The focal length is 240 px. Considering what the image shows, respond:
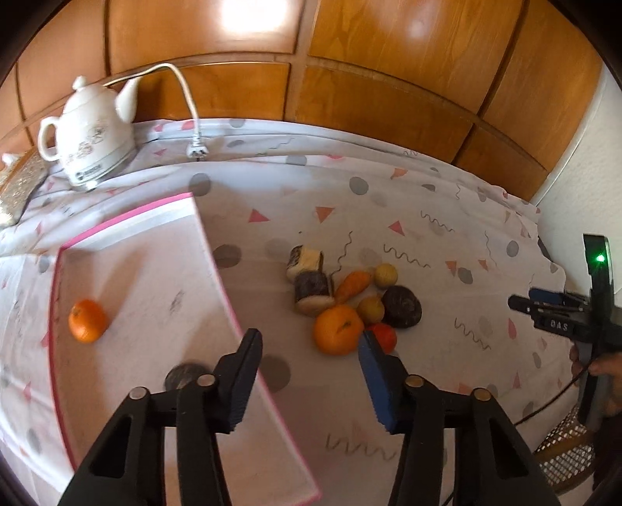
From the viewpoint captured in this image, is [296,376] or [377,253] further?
[377,253]

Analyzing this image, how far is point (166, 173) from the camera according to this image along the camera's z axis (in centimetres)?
25.3

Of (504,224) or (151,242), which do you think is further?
(504,224)

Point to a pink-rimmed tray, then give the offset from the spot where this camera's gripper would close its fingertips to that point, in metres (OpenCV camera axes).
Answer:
(149, 285), offset (-0.152, -0.021, 0.061)

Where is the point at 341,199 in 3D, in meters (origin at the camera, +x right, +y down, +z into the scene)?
(0.045, -0.099, 0.317)

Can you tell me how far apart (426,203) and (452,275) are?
0.138 meters

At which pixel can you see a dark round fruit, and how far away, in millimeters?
(183, 376), 135 millimeters

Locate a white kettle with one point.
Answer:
(91, 142)

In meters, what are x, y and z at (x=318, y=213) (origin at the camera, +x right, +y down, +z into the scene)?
(0.013, -0.073, 0.293)

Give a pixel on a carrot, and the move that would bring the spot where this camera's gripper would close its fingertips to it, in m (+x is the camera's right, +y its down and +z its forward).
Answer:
(352, 284), offset (0.041, -0.022, 0.093)

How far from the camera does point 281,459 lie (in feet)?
0.441

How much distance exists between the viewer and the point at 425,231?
32.1 centimetres

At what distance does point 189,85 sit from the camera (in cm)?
29.2

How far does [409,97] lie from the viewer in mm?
332

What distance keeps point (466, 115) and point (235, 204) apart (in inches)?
19.39

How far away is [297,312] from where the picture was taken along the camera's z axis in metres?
0.211

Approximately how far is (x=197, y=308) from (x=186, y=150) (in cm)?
29.5

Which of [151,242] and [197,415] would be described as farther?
[151,242]

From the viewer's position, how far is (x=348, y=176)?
1.083ft

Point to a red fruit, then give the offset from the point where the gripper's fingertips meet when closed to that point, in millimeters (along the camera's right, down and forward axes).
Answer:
[385, 337], offset (65, 21, 61)

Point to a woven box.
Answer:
(18, 183)

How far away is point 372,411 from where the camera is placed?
17.0 cm

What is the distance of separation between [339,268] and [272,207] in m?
0.111
